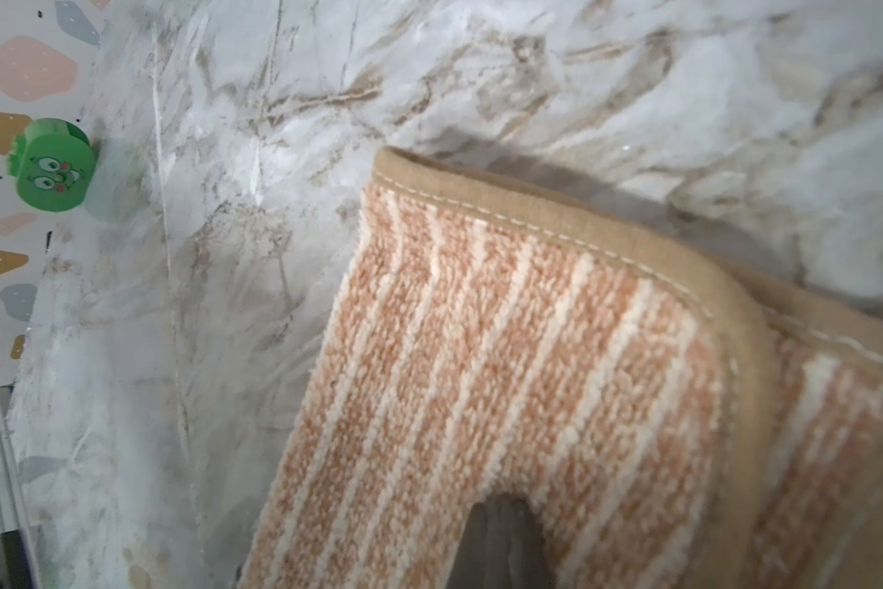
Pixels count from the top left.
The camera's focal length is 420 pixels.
Relative to the camera, the green toy @ 51,158 sits at a depth of 32.4 cm.
Lengthwise, the green toy @ 51,158 comes in at around 6.7 cm.
